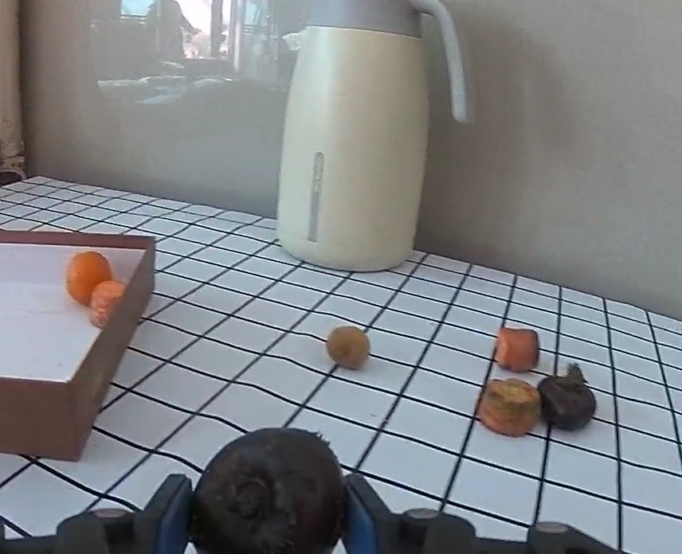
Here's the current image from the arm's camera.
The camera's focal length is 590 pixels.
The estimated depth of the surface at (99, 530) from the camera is 8.1 cm.
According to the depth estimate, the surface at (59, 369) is 33.3 cm from the camera.
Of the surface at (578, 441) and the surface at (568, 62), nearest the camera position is the surface at (578, 441).
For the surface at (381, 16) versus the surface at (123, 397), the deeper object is the surface at (381, 16).
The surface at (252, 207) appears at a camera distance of 71.2 cm.
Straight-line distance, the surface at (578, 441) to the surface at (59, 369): 32.1 cm.
